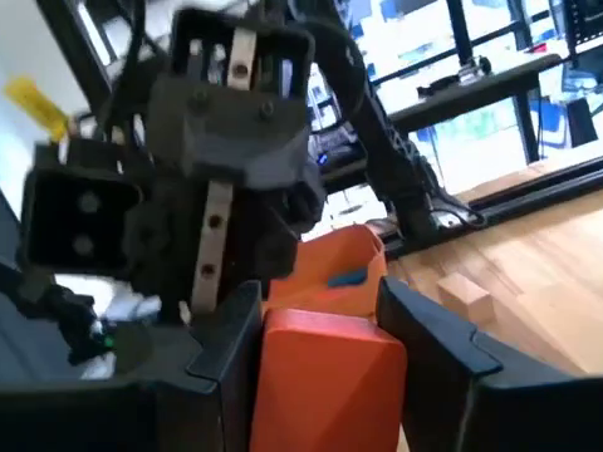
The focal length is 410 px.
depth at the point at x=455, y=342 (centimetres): 7.1
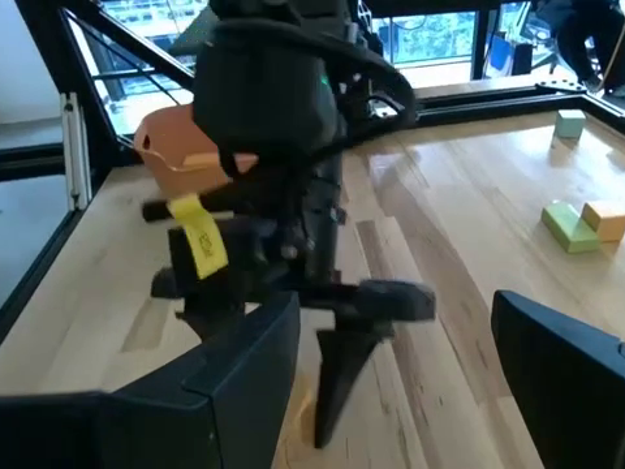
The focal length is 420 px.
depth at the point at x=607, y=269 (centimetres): 35.0
